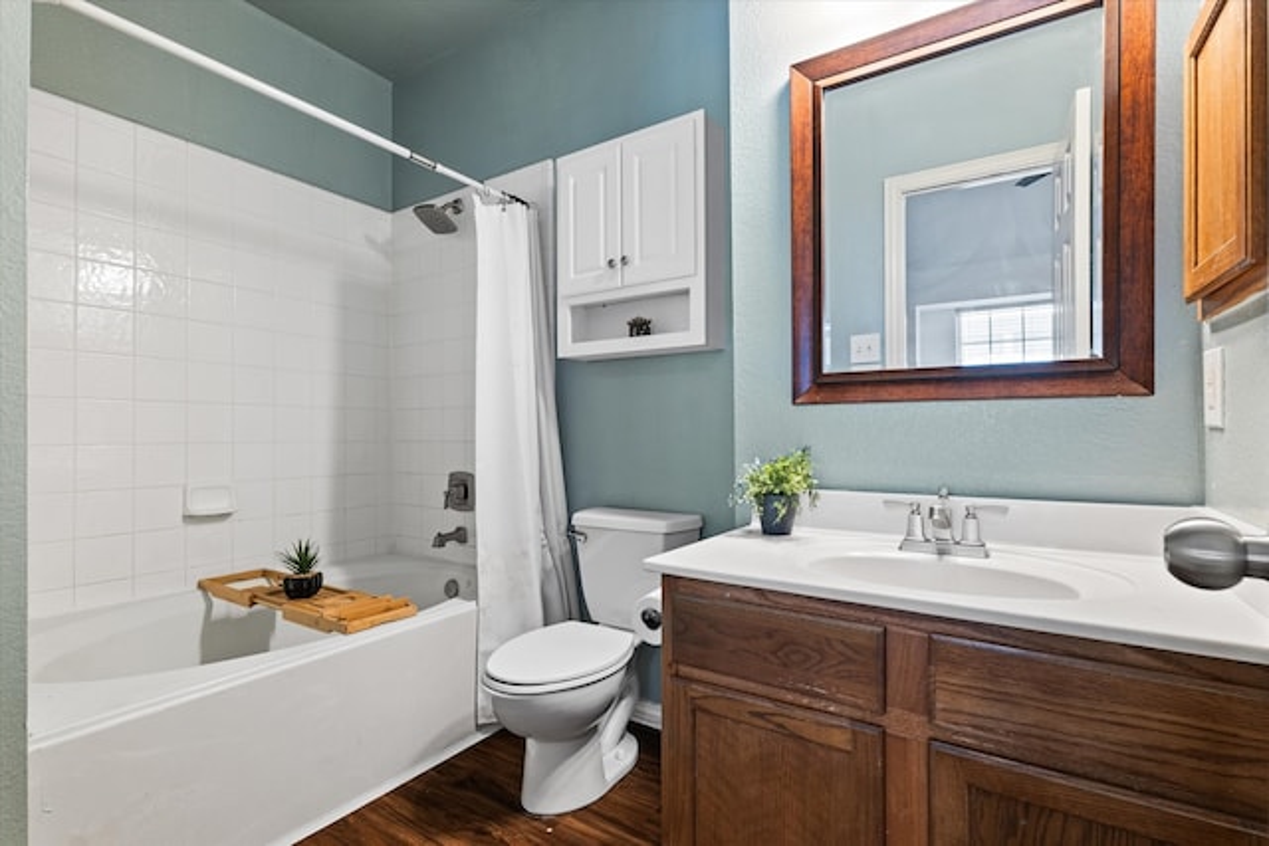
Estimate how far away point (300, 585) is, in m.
1.997
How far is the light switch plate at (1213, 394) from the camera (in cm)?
110.9
